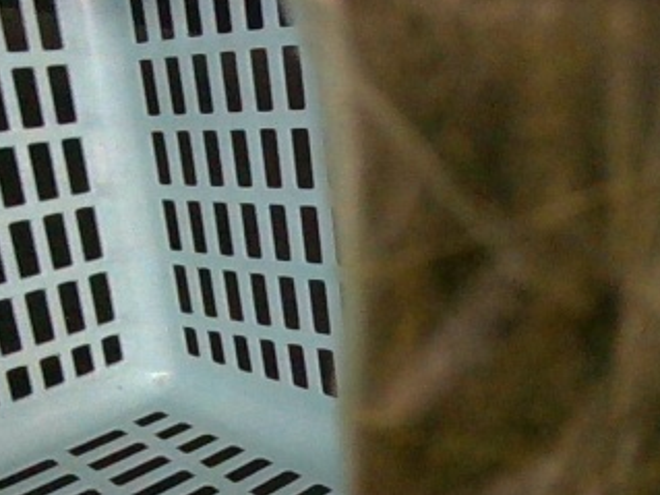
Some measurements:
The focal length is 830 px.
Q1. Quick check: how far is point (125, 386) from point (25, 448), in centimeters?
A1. 4.7

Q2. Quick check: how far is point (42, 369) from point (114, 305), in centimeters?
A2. 3.8

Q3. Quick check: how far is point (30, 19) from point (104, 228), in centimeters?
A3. 8.1

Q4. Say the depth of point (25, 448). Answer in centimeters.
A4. 32.0

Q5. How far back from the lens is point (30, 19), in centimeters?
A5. 31.2

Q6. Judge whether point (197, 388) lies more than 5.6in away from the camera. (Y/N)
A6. Y.

